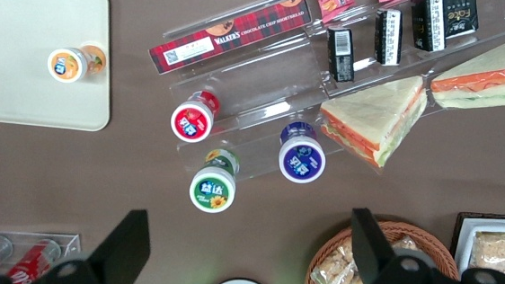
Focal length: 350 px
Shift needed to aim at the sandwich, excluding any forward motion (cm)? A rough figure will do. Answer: Right: 27 centimeters; up: 4 centimeters
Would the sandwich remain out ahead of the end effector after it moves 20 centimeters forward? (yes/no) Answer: Yes
